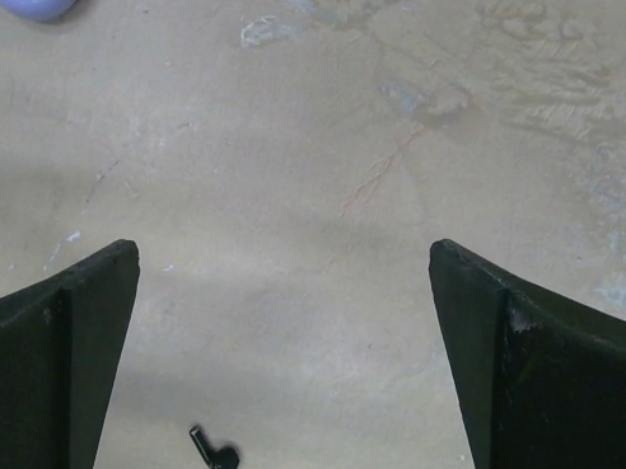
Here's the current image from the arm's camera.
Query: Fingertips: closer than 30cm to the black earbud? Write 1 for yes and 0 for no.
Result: 1
